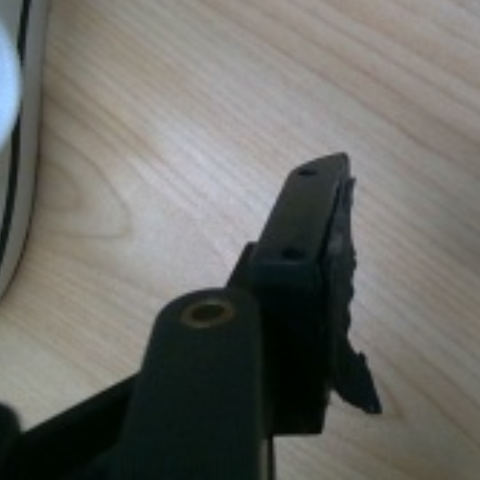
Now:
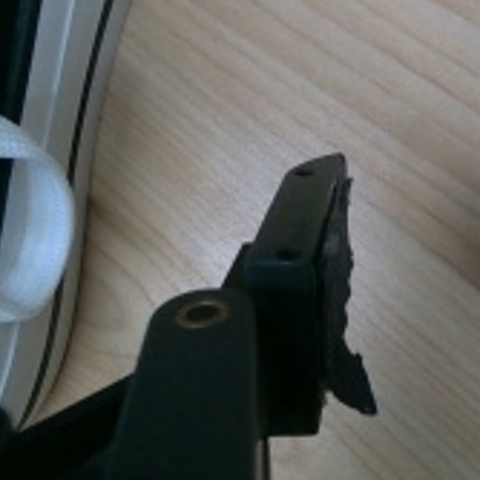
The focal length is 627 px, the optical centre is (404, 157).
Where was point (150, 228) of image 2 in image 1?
[103, 110]
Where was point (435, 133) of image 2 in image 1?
out of view
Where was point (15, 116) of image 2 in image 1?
out of view
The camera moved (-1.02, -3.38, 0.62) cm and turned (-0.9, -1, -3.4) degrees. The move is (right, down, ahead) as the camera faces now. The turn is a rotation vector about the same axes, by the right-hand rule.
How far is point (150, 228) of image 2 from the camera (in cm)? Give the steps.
Same point in image 1: (103, 110)
Lens distortion: small
Corrected for the turn = (103, 110) rotated by (0.9, 1, 3.4) degrees = (119, 83)
Disparity in y = 83 - 228 = -145 px
Pixels from centre = 83 - 157 = -74 px
Depth = (focal length × move down - pixels from centre × move ahead) / disparity = (627 × (-3.38) - (-74) × 0.62) / (-145) = (-2119.26 - (-45.88)) / (-145) = -2073.38 / (-145) = 14.3 cm
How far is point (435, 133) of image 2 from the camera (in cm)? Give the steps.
Same point in image 1: out of view, so can't triangulate
Depth by eye ≈ 13.5 cm
